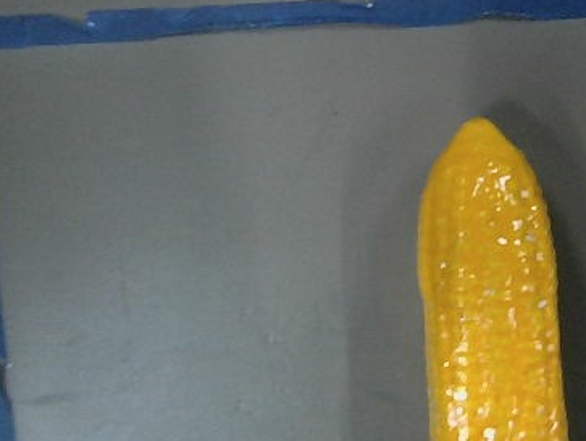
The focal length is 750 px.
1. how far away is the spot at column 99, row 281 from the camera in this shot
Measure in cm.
around 25.1 centimeters
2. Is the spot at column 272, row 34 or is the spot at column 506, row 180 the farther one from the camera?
the spot at column 272, row 34
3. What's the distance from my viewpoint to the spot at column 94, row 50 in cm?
around 24.3 centimeters
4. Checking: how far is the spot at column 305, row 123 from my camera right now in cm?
around 23.7 centimeters
